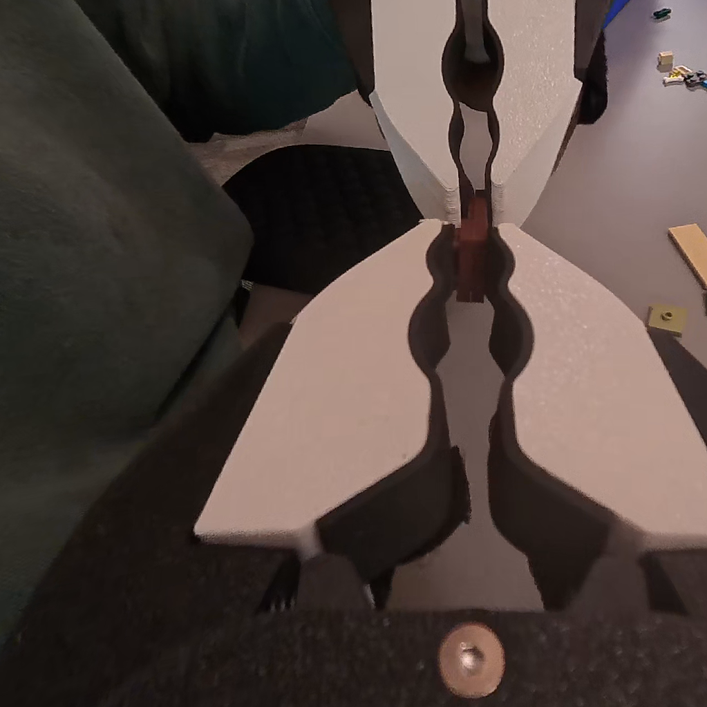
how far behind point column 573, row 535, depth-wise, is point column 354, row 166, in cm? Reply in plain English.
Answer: The distance from the camera to point column 354, row 166 minus the distance to point column 573, row 535 comes out to 30.1cm.
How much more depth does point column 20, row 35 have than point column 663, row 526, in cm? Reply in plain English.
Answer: Point column 20, row 35 sits deeper in the scene than point column 663, row 526, by 17.2cm.
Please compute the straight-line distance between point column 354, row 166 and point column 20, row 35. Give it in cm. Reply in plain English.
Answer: The real-world distance between point column 354, row 166 and point column 20, row 35 is approximately 18.7cm.
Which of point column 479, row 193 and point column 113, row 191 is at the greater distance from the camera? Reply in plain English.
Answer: Depth comparison of point column 479, row 193 and point column 113, row 191: the farther is point column 113, row 191.
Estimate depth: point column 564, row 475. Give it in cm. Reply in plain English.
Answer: Point column 564, row 475 lies at roughly 6.9cm from the camera.
